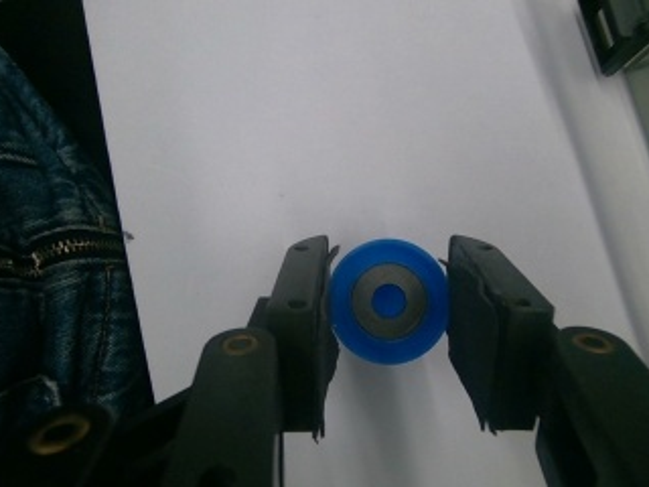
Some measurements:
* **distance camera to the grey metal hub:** 0.088 m
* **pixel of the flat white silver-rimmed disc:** Not in view
